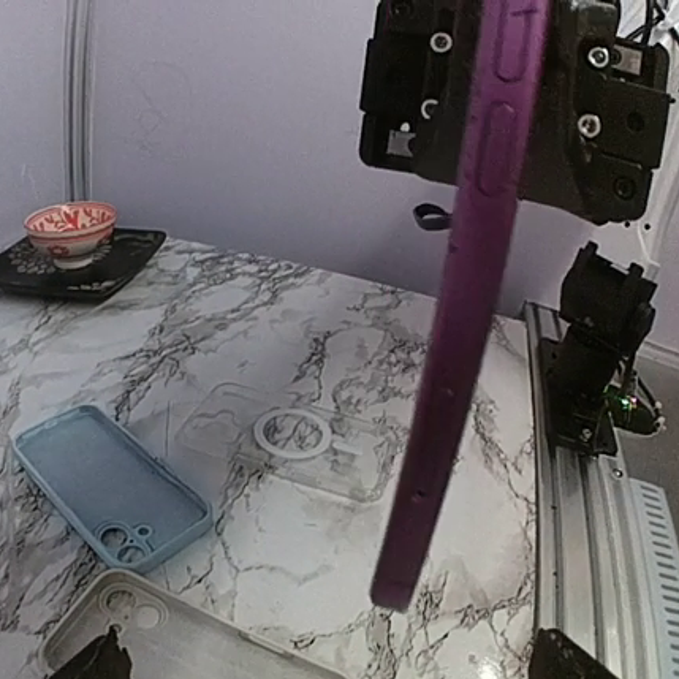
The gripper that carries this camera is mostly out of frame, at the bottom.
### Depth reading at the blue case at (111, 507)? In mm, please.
Looks like 315 millimetres.

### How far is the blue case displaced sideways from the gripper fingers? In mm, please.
Looks like 135 millimetres left.

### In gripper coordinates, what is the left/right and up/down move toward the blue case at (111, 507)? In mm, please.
The gripper should go 135 millimetres left and 111 millimetres down.

